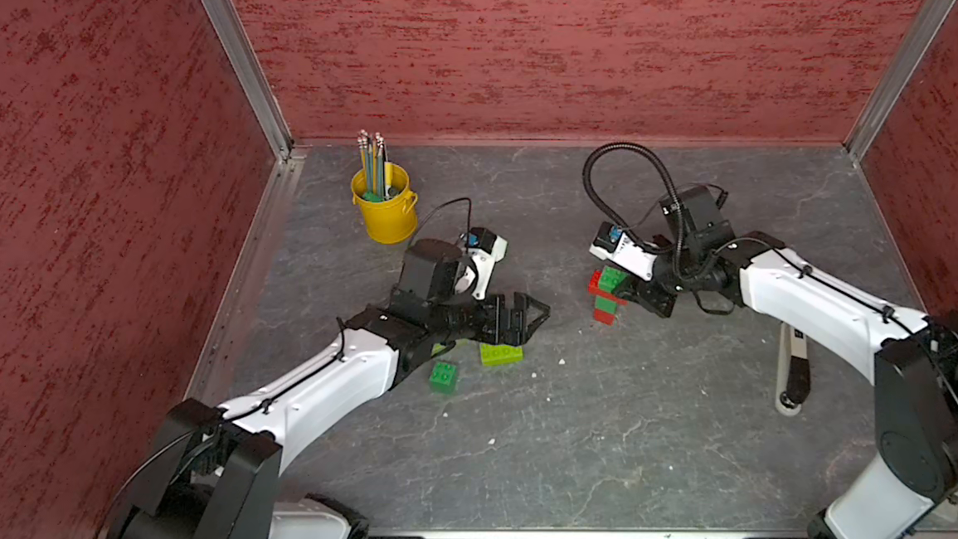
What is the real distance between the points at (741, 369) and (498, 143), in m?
0.647
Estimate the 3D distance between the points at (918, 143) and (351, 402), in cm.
103.8
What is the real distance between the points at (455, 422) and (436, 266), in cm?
31.7
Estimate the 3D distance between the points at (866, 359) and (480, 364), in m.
0.571
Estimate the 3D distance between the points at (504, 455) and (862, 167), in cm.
94.2
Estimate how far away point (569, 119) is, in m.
1.213
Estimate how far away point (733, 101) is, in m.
1.169
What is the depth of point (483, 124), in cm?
122.7
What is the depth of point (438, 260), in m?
0.677
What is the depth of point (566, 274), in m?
1.039
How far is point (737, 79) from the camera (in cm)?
113.4
